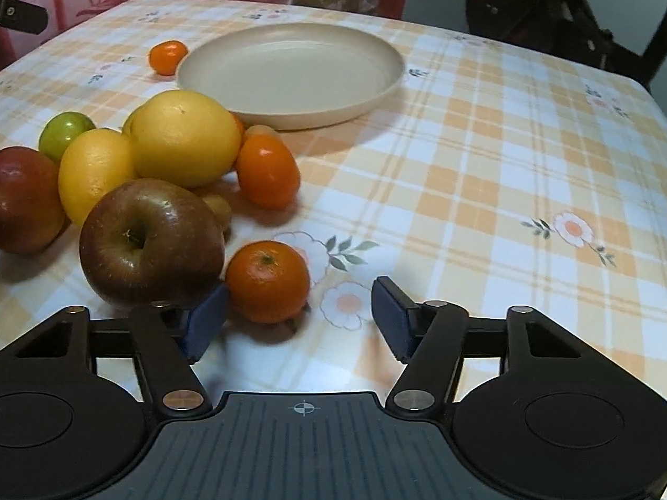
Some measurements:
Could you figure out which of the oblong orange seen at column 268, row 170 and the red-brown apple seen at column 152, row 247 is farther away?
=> The oblong orange.
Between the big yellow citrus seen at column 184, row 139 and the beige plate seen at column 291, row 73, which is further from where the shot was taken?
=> The beige plate.
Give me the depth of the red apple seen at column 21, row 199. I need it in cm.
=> 17.9 centimeters.
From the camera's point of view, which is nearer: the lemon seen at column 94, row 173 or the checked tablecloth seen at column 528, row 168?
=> The lemon.
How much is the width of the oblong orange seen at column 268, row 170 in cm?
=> 3.5 centimeters.
